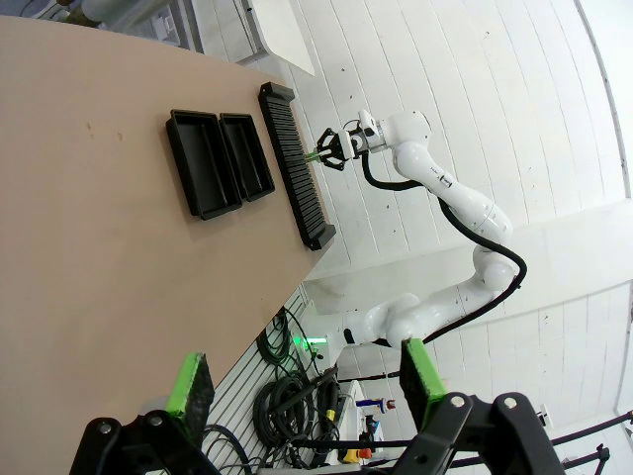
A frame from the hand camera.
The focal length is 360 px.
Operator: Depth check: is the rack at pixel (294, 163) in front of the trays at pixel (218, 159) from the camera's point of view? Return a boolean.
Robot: False
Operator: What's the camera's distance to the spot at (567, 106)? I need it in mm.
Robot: 1657 mm from the camera.
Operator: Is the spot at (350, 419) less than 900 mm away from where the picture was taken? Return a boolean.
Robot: False
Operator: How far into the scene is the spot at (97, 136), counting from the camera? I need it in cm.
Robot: 39.8 cm or so.
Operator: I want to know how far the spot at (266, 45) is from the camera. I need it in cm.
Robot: Somewhere near 108.7 cm.
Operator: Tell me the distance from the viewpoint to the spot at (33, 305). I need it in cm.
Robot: The camera is 27.6 cm from the spot at (33, 305).
